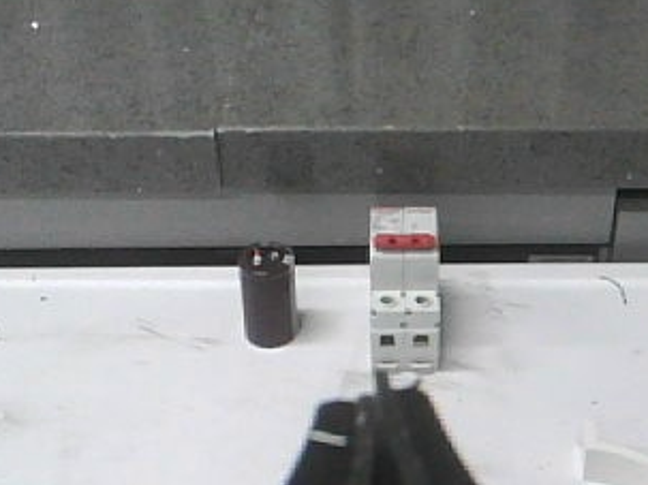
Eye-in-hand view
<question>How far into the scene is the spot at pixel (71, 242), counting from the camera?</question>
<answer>0.640 m</answer>
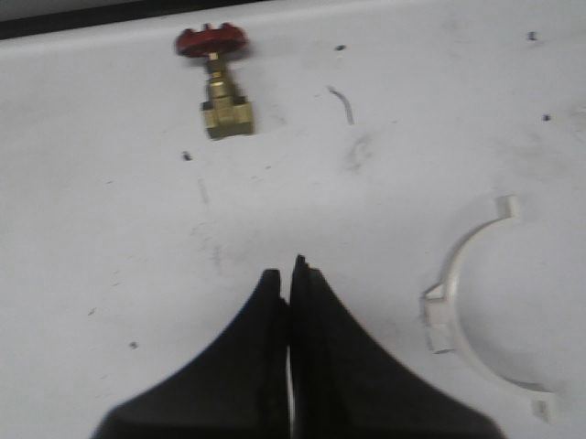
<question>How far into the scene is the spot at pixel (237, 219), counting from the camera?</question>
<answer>0.329 m</answer>
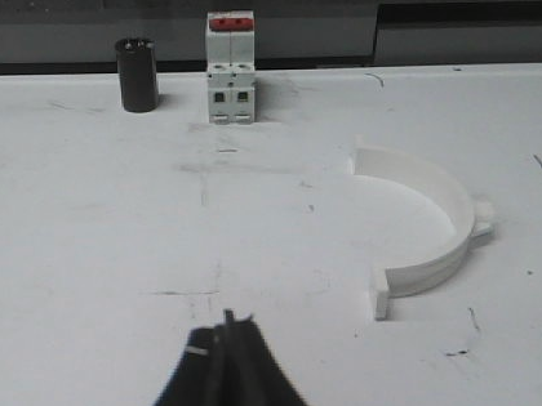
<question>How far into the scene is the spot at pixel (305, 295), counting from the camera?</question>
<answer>0.336 m</answer>
